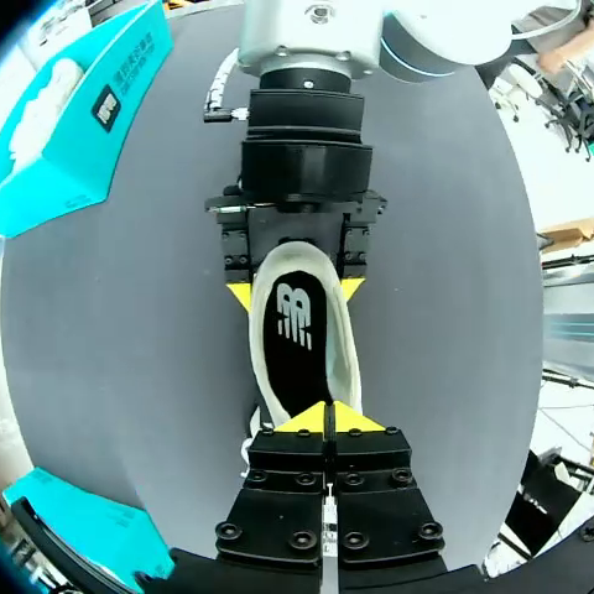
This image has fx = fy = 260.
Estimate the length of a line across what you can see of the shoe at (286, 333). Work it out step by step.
True size ≈ 7.2 cm
Endpoints: (249, 340), (349, 322)
Size in the image = sqrt((349 - 249)^2 + (340 - 322)^2) = 102 px
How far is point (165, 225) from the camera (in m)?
0.24
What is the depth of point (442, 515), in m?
0.30
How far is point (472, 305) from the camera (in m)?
0.31
